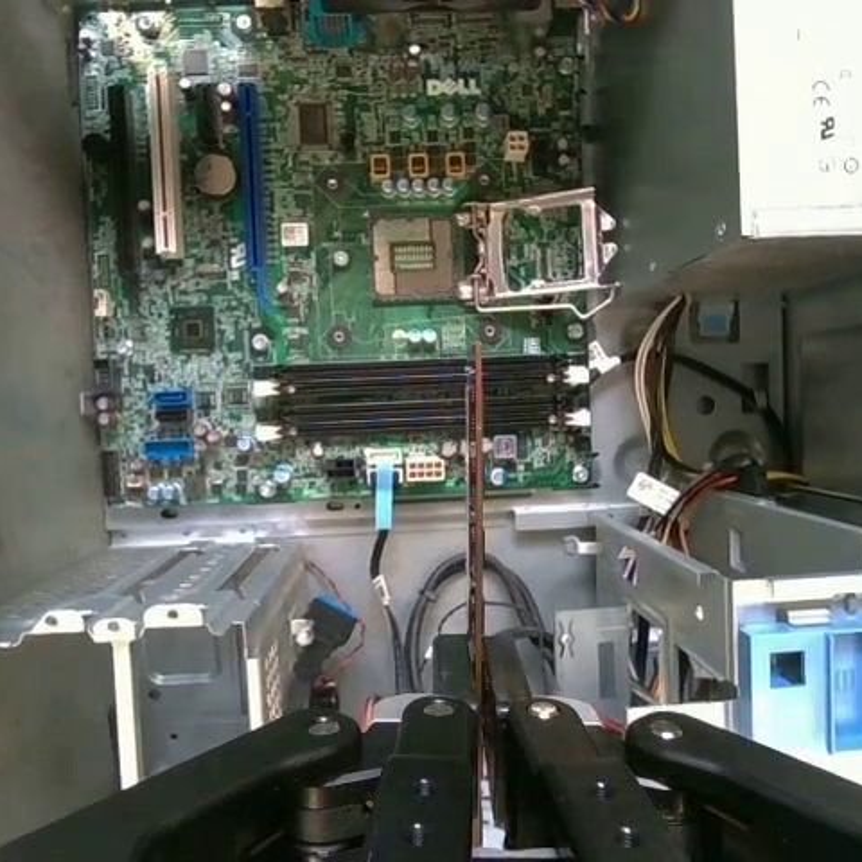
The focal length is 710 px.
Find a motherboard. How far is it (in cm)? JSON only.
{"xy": [302, 166], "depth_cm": 34.9}
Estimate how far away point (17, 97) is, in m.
0.292
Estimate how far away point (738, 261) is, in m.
0.256
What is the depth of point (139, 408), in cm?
35.0
